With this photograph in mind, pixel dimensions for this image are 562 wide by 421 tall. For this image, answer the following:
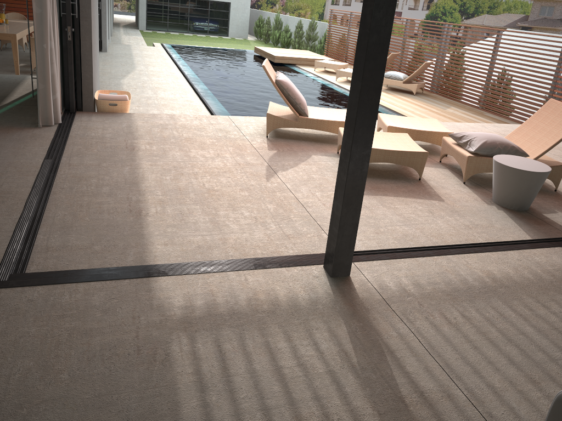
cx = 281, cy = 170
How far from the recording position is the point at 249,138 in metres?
5.54

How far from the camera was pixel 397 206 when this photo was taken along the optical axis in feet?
13.3

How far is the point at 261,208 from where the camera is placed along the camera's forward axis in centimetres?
373

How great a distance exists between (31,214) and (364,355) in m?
2.32

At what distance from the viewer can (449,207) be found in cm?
416

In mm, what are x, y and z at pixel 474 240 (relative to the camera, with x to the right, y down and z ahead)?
(1429, 522, 3583)

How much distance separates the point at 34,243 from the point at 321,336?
5.90ft

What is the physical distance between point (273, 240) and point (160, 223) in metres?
0.78

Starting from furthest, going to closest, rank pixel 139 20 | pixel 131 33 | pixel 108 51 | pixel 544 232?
pixel 139 20 > pixel 131 33 > pixel 108 51 > pixel 544 232

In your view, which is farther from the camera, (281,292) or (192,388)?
(281,292)

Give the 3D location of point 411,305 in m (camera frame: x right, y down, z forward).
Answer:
(0.71, 0.74, 2.65)

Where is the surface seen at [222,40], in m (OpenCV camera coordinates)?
(-3.43, -7.61, 28.46)

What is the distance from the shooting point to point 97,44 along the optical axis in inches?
289

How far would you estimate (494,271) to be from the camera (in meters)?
3.12

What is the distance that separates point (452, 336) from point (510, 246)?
1350mm

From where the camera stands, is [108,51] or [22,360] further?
[108,51]

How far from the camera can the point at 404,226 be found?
145 inches

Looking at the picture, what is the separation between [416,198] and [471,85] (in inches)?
307

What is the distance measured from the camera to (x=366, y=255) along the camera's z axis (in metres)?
3.14

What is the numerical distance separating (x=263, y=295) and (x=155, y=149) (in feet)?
8.72

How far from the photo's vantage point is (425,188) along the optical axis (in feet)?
15.0

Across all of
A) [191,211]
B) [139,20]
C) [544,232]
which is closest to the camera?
[191,211]

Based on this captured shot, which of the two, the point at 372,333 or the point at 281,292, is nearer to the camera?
the point at 372,333
